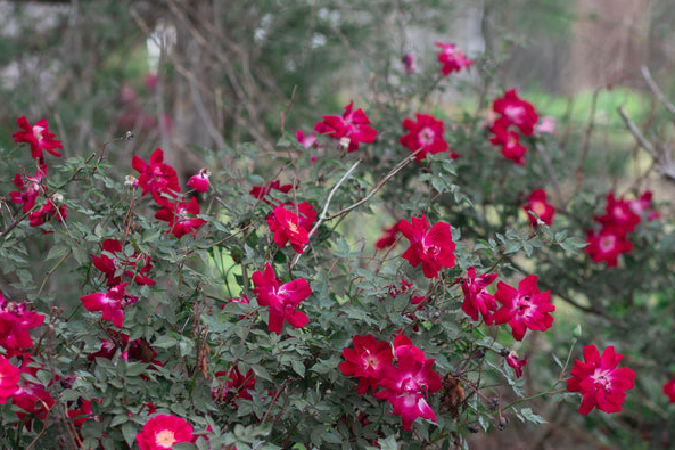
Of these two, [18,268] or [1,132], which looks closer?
[18,268]

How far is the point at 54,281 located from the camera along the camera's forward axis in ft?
12.9

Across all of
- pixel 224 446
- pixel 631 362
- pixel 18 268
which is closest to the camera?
pixel 224 446

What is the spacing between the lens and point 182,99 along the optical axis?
4.16 metres

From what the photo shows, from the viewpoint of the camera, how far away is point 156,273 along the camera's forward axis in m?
1.63

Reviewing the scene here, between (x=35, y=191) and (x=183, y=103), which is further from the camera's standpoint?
(x=183, y=103)

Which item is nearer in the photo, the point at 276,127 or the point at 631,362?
the point at 631,362

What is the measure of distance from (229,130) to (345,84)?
3.28 feet

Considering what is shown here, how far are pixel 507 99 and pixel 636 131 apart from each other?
1.51 ft

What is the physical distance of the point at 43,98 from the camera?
4.24m

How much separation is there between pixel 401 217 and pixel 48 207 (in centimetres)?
117

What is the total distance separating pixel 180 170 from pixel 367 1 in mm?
1012

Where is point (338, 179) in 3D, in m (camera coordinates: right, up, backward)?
(0.00, 0.09, -2.06)

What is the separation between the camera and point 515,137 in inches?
109

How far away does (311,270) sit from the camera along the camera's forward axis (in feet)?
5.96

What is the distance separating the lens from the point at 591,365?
65.1 inches

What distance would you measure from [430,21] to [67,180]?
2.88 m

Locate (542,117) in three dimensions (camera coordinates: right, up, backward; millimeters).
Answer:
(645, 336, -3233)

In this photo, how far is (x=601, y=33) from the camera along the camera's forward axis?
793 centimetres

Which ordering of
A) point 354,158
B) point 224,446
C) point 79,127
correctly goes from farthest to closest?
point 79,127 > point 354,158 > point 224,446

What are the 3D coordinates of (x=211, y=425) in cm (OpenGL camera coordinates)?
(-18, -28, -144)

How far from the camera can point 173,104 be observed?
445cm

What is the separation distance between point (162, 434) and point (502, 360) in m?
0.58
